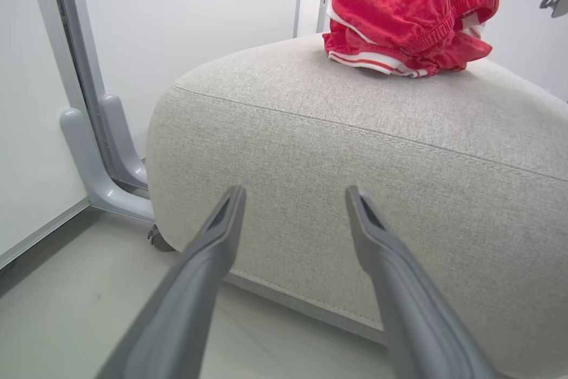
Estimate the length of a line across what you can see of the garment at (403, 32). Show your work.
Actual span ≈ 18.2 cm
Opposite edges: (330, 32), (480, 32)
Apparent span = 480 - 330 = 150 px
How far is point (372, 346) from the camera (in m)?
0.400
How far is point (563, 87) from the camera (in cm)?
113.4
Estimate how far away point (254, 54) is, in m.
0.353
